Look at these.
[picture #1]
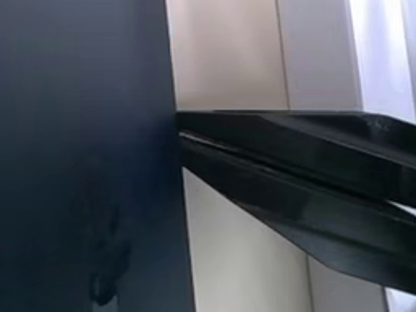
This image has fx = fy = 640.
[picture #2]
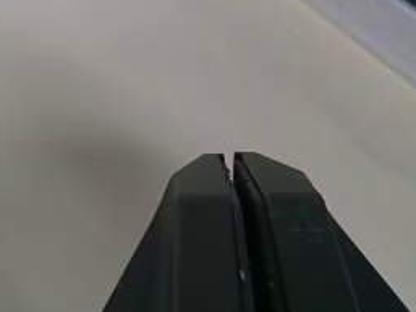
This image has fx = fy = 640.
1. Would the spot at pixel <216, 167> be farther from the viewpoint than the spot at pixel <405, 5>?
No
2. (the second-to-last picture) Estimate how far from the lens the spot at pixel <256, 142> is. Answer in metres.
0.126 m
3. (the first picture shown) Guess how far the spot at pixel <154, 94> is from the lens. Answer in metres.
0.121 m
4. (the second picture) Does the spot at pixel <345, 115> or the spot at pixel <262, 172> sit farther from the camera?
The spot at pixel <345, 115>
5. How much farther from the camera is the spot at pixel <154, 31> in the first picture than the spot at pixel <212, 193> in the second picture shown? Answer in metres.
0.047 m
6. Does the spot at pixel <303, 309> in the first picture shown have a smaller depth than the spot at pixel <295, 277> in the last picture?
No
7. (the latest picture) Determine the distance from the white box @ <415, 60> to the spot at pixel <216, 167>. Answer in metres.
0.095 m
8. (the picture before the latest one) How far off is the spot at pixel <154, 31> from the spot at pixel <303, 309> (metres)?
0.089 m
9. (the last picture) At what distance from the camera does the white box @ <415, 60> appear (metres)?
0.163 m
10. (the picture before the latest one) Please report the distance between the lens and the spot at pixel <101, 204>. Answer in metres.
0.097 m
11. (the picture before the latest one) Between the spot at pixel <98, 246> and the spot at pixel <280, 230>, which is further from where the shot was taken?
The spot at pixel <280, 230>
